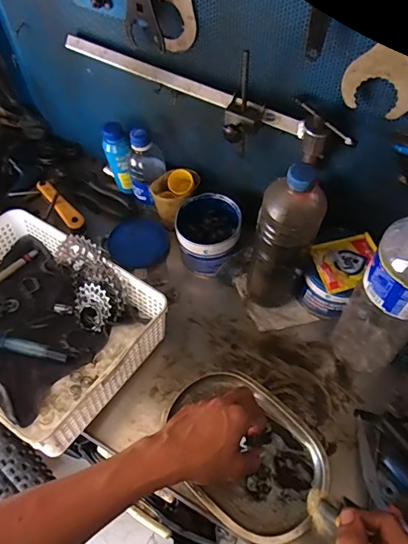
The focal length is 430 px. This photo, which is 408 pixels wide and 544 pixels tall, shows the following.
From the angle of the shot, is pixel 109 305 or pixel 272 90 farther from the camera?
pixel 109 305

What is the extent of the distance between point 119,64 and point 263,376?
1.608ft

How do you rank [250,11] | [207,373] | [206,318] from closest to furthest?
1. [250,11]
2. [207,373]
3. [206,318]

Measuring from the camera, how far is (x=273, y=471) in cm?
55.2

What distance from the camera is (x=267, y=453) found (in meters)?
0.563

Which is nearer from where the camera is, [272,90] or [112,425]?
[272,90]

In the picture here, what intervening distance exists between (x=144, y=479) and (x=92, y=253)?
1.122 feet

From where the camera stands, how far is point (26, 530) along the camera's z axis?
352mm

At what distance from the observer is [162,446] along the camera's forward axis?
0.432 m

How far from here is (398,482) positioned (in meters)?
0.532

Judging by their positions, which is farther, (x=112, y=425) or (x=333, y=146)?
(x=112, y=425)

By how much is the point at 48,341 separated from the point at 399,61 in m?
0.551

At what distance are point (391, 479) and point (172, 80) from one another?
58.4cm

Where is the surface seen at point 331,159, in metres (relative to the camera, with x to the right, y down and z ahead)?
(0.165, -0.145, 0.566)

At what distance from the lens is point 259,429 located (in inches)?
20.04

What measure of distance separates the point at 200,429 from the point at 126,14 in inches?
19.77

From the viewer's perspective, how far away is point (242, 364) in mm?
635

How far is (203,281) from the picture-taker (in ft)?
2.463

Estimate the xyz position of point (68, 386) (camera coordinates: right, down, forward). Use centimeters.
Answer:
(-18.8, 15.9, 60.4)

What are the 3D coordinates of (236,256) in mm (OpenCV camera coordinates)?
(51, -24, 681)

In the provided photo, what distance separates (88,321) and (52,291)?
0.296 feet

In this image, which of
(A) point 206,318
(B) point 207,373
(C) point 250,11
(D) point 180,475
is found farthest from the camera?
(A) point 206,318

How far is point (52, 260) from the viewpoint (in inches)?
28.33
